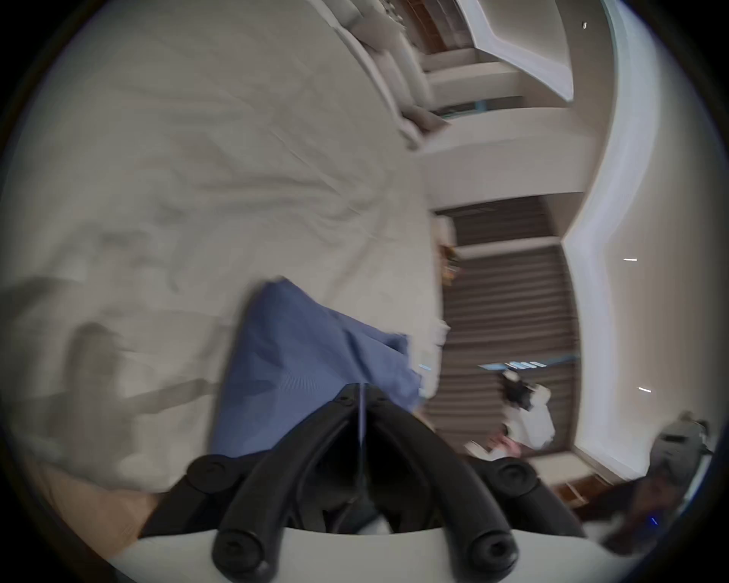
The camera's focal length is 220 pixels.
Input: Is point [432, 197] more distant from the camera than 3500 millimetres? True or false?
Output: False
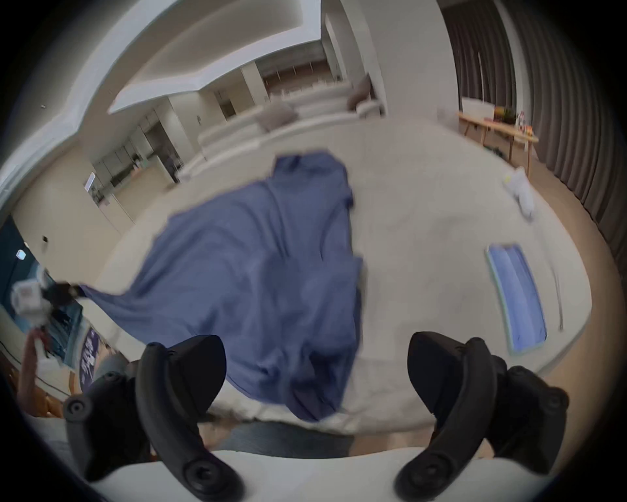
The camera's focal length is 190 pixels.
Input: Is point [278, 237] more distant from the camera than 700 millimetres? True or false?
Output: False
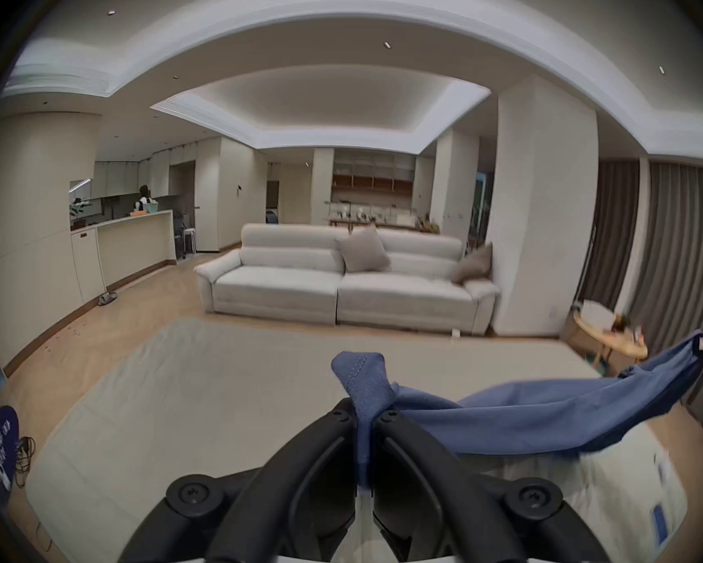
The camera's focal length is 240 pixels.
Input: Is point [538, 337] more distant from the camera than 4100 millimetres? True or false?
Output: False
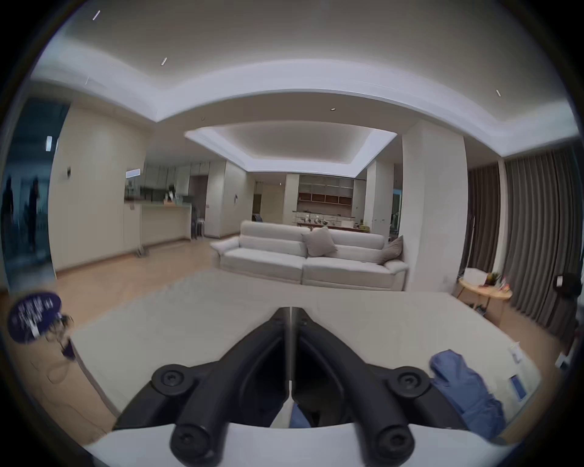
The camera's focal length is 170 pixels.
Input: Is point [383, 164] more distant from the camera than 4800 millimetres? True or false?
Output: False
